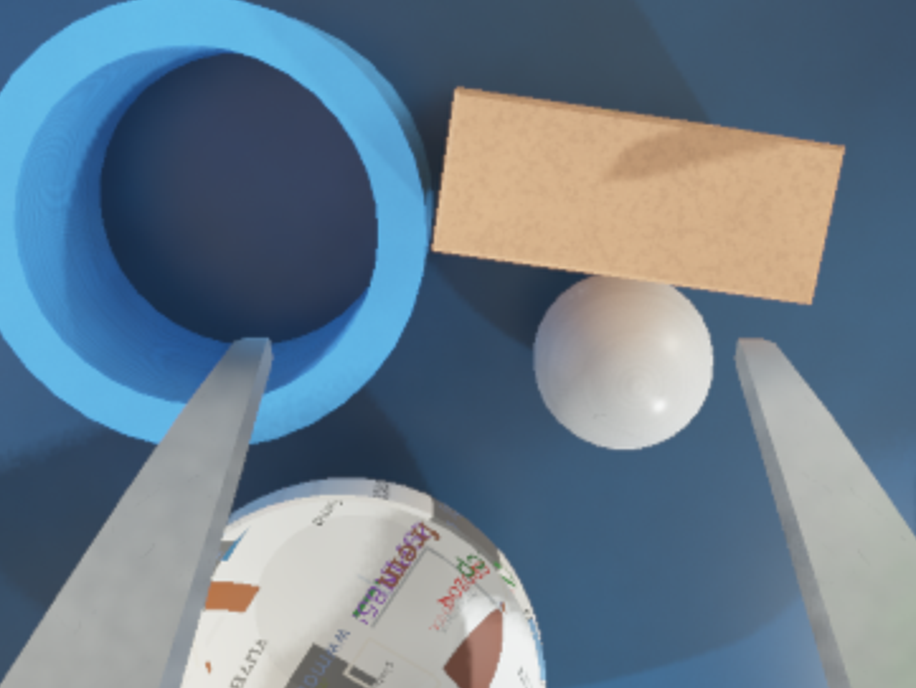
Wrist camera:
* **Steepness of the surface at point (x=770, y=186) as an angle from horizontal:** 0°
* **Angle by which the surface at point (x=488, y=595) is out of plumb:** 46°
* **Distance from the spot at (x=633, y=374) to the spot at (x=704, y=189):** 0.063 m
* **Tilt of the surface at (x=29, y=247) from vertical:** 1°
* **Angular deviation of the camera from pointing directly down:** 15°
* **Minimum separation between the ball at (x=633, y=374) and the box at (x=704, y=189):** 0.010 m
